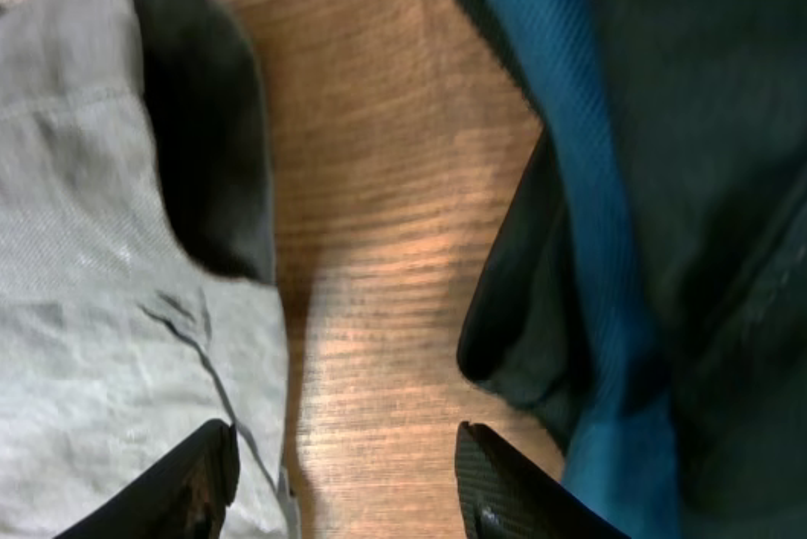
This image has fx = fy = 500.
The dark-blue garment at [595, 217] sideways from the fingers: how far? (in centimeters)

Something like 4.3 cm right.

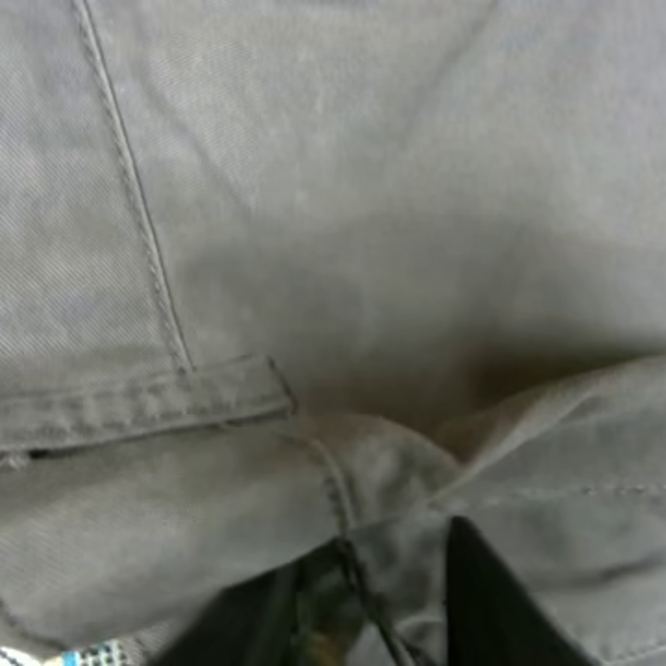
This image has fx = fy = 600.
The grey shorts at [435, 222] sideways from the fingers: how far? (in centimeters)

Something like 1.2 cm right.

